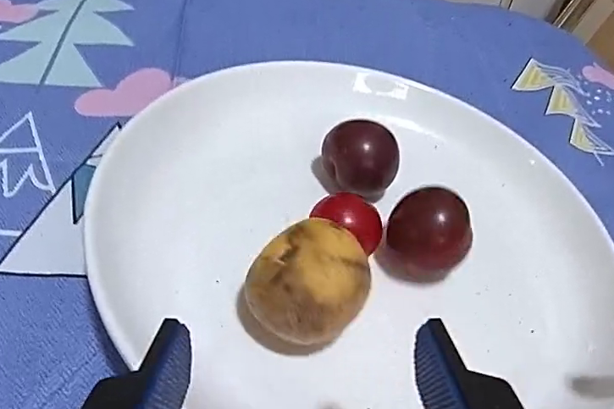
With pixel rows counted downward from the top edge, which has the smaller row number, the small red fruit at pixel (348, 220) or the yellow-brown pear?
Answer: The small red fruit.
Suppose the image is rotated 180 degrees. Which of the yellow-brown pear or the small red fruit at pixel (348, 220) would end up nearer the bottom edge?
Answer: The small red fruit.
